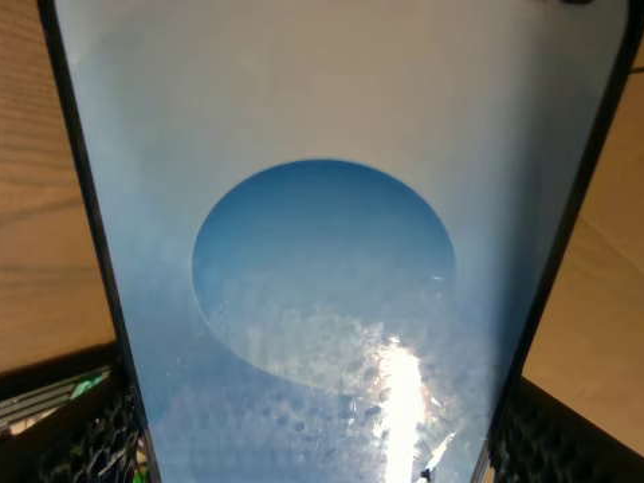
Query: Estimate the straight-line distance from the gripper tips to the phone.
Result: The separation between the fingertips and the phone measures 0.06 m.
